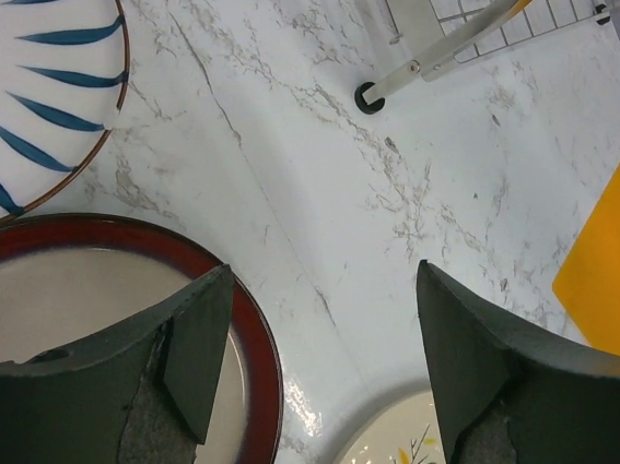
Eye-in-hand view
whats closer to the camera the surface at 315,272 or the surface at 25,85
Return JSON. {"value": "surface at 25,85"}
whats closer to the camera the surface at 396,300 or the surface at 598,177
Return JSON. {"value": "surface at 396,300"}
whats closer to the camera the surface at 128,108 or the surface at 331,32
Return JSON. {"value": "surface at 128,108"}
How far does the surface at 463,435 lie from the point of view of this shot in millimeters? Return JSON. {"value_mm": 99}
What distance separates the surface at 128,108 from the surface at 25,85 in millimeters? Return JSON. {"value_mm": 49}
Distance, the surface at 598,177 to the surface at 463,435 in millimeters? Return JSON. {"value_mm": 468}
